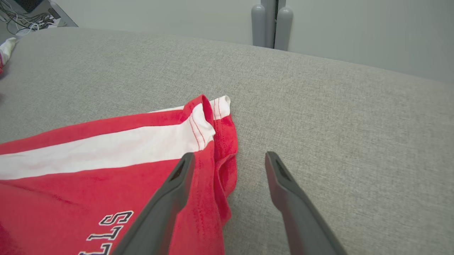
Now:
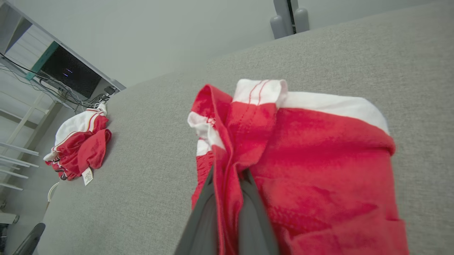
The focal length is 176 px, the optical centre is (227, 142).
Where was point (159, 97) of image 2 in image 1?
[69, 65]
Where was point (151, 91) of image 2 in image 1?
[66, 50]
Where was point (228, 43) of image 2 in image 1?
[202, 13]
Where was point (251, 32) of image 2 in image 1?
[229, 12]
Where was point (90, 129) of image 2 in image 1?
out of view
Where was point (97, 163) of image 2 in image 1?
out of view
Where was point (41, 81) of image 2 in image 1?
out of view
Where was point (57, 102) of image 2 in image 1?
out of view
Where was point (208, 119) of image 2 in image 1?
moved
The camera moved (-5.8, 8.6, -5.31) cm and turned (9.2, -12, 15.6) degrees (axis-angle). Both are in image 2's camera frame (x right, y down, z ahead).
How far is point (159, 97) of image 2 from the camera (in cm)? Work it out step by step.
Same point in image 1: (69, 65)
Lens distortion: too large to triangulate
Depth ≈ 37.8 cm
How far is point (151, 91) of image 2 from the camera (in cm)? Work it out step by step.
Same point in image 1: (66, 50)
Lens distortion: too large to triangulate
Depth ≈ 41.8 cm
